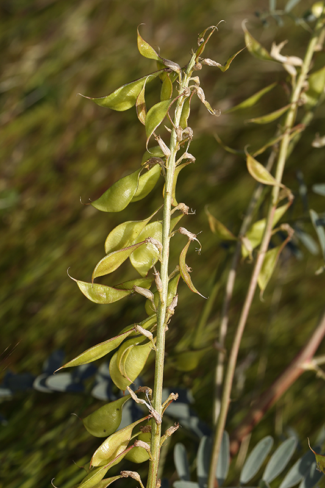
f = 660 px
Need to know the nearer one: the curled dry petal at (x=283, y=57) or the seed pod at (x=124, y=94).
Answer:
the seed pod
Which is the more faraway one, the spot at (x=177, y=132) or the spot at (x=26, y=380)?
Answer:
the spot at (x=26, y=380)
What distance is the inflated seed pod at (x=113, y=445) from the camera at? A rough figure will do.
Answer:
23 cm
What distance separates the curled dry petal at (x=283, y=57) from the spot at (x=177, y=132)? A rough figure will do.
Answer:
10 cm
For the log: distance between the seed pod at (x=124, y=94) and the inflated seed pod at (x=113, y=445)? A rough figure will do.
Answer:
12 cm
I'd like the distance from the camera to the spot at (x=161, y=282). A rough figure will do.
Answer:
22 cm
